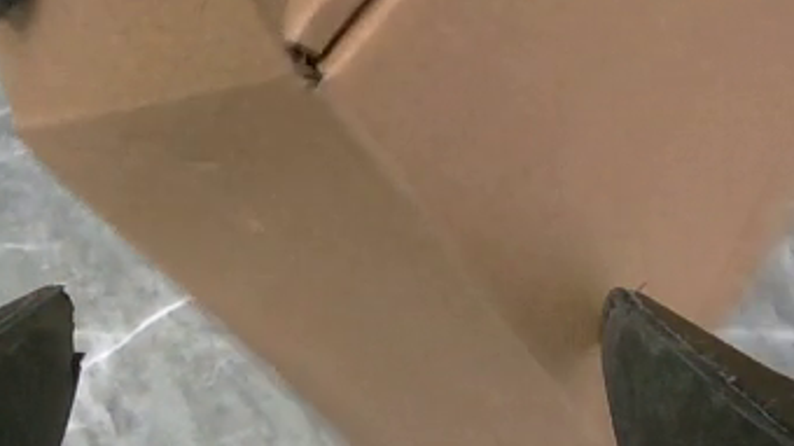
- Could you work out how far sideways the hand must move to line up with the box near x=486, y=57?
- Best guess: 2.0 cm right.
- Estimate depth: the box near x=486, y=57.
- The box near x=486, y=57 sits about 11.6 cm away.
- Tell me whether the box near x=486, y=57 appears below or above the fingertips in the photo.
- The box near x=486, y=57 appears above the fingertips in the photo.
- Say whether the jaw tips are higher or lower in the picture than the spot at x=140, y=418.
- In the picture, the jaw tips appear higher than the spot at x=140, y=418.
